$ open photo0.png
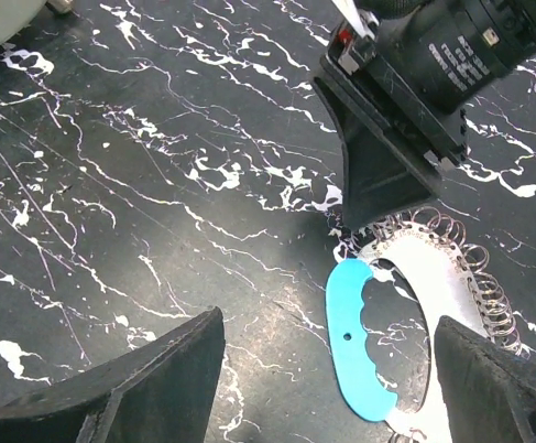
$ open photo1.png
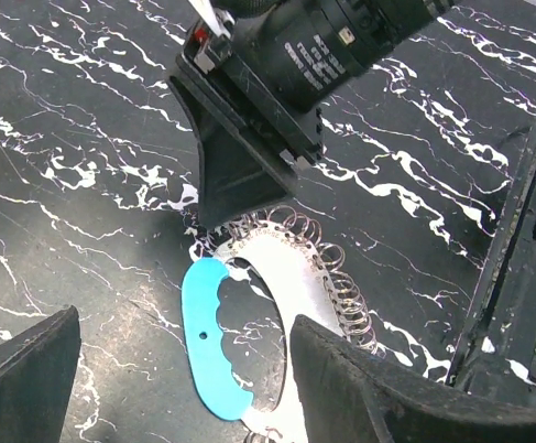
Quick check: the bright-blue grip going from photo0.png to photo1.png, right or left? left
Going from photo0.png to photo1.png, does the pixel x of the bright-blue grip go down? yes
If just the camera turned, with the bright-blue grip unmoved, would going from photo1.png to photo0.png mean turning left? yes
